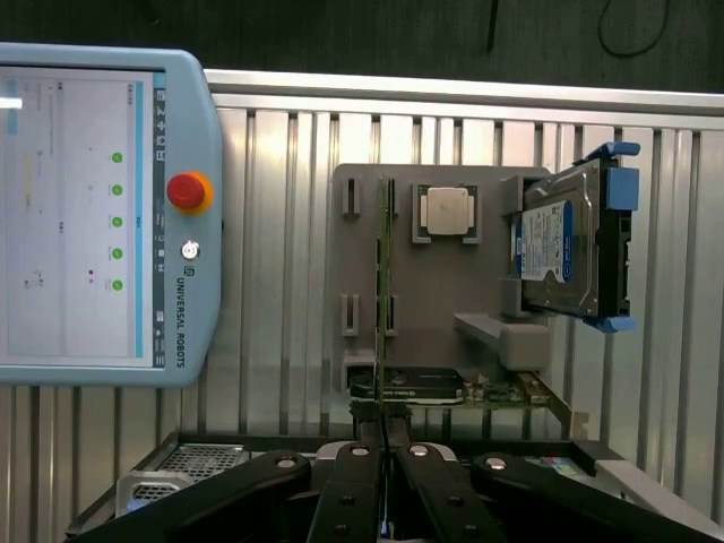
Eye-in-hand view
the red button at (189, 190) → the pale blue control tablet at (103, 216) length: 90 mm
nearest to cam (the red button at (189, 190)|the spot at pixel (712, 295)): the red button at (189, 190)
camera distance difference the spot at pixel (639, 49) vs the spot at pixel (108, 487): 870 mm
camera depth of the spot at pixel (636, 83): 1293 mm
